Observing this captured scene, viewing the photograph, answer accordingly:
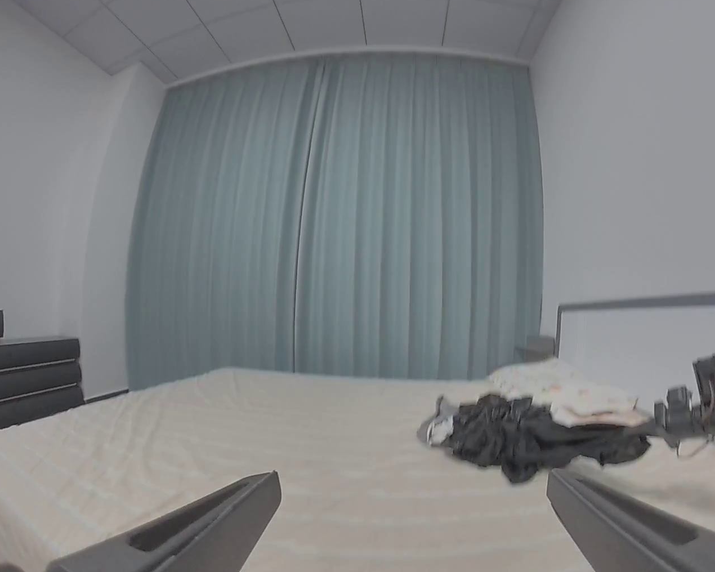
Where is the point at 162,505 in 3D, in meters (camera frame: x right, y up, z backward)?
(-0.371, -0.367, -0.391)

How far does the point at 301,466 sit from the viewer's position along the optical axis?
1.914 feet

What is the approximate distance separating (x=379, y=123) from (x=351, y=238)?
3.003 feet

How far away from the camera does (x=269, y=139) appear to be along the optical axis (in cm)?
222.0

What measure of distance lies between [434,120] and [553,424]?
2164 mm

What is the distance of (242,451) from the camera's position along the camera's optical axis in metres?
0.644

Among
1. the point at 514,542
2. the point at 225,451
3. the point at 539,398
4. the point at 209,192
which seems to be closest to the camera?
the point at 514,542

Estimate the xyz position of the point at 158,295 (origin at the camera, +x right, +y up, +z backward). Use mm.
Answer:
(-1670, -31, -2264)

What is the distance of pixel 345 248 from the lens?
2024mm

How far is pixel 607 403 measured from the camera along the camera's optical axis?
2.539ft

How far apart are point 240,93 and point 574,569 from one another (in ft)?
10.749

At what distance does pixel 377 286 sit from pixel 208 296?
4.249ft

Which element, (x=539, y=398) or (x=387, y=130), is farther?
(x=387, y=130)

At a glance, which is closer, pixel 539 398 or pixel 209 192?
pixel 539 398

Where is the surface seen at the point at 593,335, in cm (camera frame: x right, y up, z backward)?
(110.5, -20.2, -108.4)

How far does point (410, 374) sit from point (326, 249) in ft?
3.356

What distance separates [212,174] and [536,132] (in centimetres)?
255.8

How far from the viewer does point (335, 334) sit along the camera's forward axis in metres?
1.974

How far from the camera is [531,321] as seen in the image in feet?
5.852

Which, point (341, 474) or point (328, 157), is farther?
point (328, 157)

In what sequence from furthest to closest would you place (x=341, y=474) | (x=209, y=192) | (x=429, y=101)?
(x=209, y=192) > (x=429, y=101) > (x=341, y=474)

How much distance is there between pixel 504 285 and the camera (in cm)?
184.2

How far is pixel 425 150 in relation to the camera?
2015 mm
